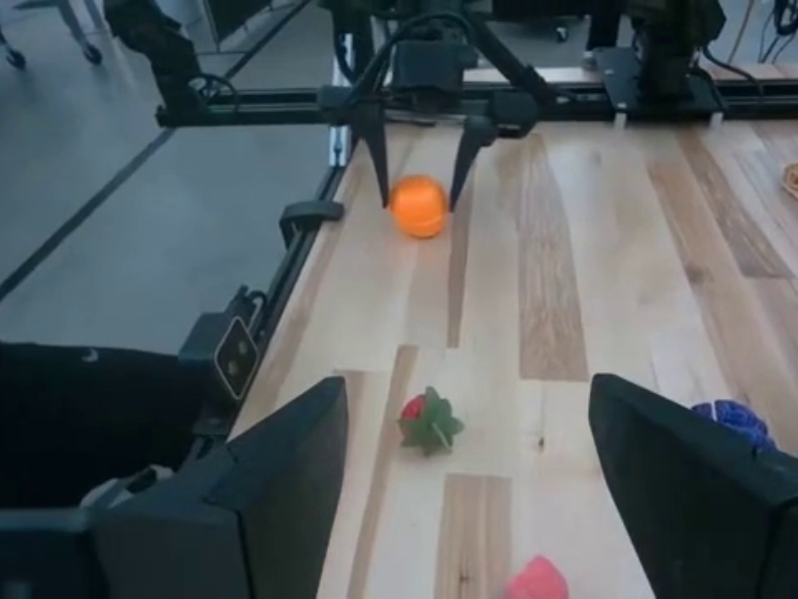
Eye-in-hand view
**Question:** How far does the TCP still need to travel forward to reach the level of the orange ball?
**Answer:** 37.8 cm

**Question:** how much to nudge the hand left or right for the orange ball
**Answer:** 1.1 cm to the left

